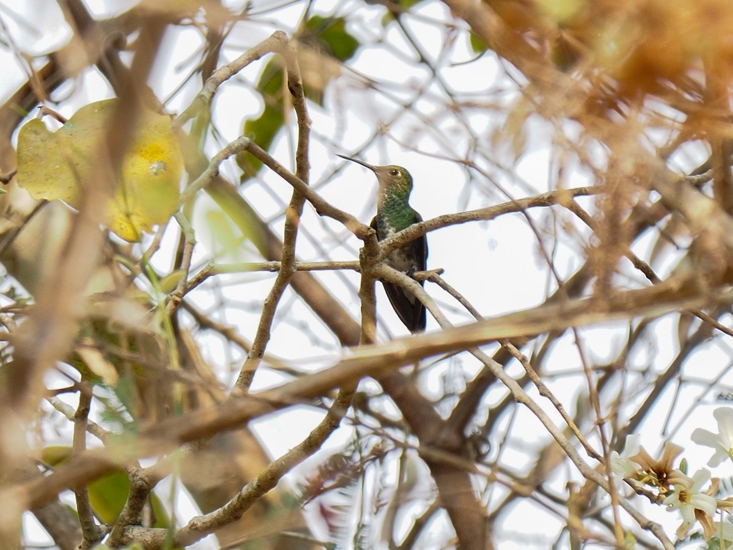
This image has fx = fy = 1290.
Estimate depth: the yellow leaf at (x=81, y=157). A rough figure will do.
Depth: 55 centimetres.
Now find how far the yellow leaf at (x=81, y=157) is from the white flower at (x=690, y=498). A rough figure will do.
About 30 centimetres, straight-line.
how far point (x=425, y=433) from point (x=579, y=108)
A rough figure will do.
Around 38 centimetres, point to point.
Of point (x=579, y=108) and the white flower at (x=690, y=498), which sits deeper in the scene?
My answer is the white flower at (x=690, y=498).
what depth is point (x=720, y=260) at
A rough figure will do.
43 centimetres, roughly.
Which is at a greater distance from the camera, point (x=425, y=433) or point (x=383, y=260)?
Point (x=425, y=433), I'd say.
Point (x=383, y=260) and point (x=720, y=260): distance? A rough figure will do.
Close to 23 centimetres.
